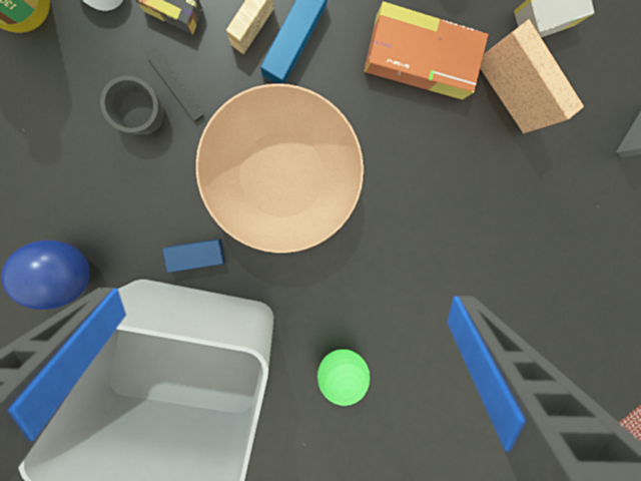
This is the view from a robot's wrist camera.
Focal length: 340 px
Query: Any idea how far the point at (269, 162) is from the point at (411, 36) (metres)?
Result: 0.195 metres
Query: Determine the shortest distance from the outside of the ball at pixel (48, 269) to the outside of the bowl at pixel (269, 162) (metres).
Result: 0.137 metres
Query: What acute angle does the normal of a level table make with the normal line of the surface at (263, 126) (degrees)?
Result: 39°
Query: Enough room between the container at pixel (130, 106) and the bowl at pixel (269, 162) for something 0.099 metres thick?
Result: no
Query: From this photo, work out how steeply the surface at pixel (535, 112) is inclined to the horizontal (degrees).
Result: 90°
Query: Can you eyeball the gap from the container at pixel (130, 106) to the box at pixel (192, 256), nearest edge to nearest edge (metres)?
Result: 0.117 metres
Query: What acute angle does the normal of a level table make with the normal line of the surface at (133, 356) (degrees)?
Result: 0°
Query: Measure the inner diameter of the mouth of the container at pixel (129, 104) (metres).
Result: 0.045 metres
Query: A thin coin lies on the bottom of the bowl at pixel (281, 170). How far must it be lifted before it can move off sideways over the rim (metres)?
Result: 0.054 metres
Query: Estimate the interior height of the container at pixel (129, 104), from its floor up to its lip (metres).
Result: 0.024 metres
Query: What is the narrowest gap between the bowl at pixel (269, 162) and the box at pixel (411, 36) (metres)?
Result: 0.070 metres
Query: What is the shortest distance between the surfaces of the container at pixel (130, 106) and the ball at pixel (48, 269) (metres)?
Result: 0.123 metres
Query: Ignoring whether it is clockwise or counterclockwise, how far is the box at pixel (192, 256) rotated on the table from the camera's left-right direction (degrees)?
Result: 8°
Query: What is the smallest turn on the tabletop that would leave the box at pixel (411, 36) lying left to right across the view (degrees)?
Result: 13°
